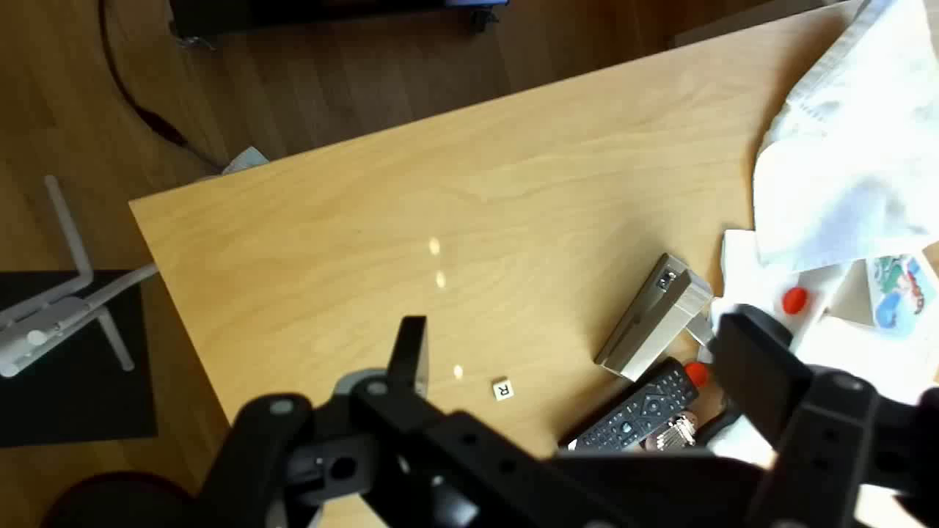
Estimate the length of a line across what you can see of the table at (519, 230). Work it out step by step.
Actual size ≈ 35.2 cm
Opposite edges: (484, 103), (573, 422)
Apparent size = sqrt((573 - 484)^2 + (422 - 103)^2) = 331 px
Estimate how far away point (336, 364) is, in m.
0.53
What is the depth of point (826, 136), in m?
0.58
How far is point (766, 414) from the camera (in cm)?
13.2
